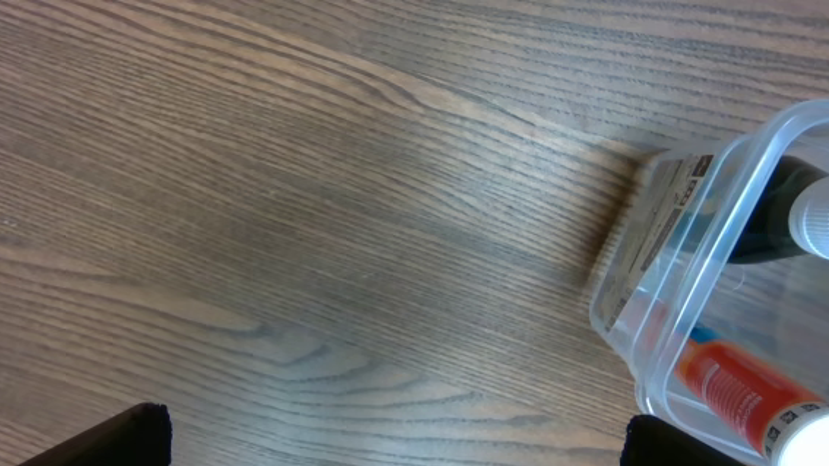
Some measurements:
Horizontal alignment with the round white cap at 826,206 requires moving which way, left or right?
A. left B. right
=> B.
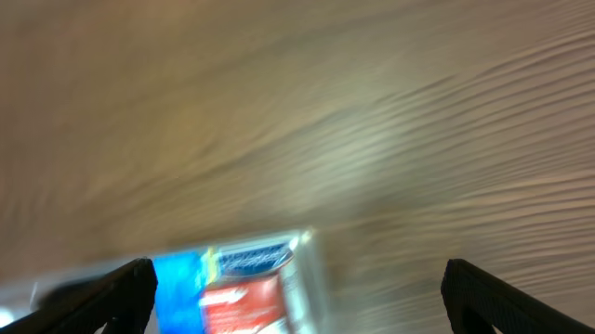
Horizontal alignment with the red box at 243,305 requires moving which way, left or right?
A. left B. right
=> A.
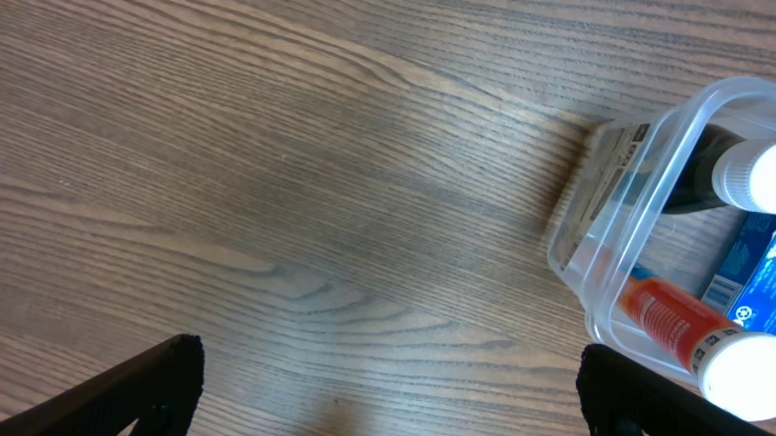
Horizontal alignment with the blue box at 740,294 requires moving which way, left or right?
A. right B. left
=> A.
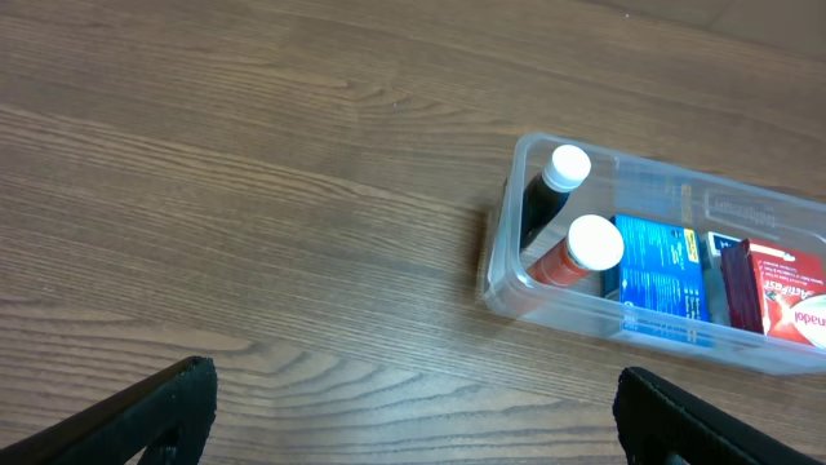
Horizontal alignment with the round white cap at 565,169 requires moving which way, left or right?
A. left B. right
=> B.
